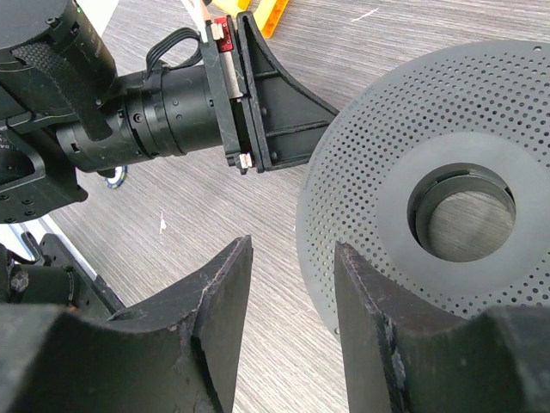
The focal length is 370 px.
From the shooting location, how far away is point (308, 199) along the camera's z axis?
0.244m

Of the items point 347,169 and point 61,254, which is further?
point 61,254

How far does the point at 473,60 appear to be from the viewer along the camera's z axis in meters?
0.207

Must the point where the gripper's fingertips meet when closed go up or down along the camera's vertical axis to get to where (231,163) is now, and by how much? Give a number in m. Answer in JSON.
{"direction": "up", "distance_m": 0.045}

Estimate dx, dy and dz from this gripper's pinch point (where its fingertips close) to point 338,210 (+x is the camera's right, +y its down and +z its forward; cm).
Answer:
(3.4, -1.5, 8.4)

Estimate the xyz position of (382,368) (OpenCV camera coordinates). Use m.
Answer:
(0.018, 0.028, 0.062)

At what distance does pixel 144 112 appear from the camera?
0.241m

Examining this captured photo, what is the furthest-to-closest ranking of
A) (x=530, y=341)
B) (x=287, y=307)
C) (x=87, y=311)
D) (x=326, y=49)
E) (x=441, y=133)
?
(x=87, y=311), (x=326, y=49), (x=287, y=307), (x=441, y=133), (x=530, y=341)

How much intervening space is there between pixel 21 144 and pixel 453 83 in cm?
25.7

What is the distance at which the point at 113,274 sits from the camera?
44.1 cm

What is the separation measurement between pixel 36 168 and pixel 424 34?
301 mm

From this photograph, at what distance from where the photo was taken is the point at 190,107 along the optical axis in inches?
9.49

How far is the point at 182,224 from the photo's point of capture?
399 millimetres

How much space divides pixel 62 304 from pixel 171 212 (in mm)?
171

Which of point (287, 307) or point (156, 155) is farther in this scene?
point (287, 307)

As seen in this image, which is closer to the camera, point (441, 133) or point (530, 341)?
point (530, 341)

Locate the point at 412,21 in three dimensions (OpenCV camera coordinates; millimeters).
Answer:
(116, -155, 305)

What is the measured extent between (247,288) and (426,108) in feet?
0.504

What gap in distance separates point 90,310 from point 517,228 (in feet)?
1.415

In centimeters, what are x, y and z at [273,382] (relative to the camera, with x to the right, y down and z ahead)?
(-0.1, 14.3, 30.2)

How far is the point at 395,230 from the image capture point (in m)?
0.209

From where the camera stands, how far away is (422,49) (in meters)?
0.294

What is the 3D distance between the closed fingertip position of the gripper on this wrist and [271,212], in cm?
19.1

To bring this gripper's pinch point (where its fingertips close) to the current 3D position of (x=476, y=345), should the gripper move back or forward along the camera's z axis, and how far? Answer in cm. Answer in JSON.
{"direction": "back", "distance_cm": 11.2}

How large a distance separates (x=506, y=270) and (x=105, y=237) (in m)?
0.433

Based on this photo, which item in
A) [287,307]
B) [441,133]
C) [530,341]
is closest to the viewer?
[530,341]

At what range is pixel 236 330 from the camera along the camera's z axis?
4.53 inches
